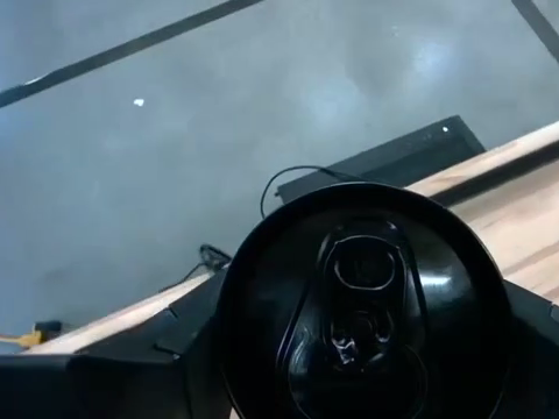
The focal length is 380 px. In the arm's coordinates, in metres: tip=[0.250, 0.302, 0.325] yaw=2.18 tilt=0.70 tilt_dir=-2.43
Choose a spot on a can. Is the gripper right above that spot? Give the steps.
Can: pixel (365, 307)
Going straight down, the gripper lands at: (349, 278)
Error right in the image ≈ 0.003 m
Error up in the image ≈ -0.012 m
Image right, in the arm's axes = (cos(yaw), sin(yaw)) = (cos(2.18), sin(2.18)) = (-0.572, 0.820)
Image up, in the arm's axes = (-sin(yaw), cos(yaw)) = (-0.820, -0.572)
Move = error right * image right + error up * image up = 0.003 * (-0.572, 0.820) + (-0.012) * (-0.820, -0.572) = (0.008, 0.009) m
New position = tip + move = (0.250, 0.302) + (0.008, 0.009) = (0.258, 0.311) m
Distance to move = sqrt(0.008^2 + 0.009^2) = 0.012 m
Lined up (within 0.02 m)? 0.012 < 0.02, so yes
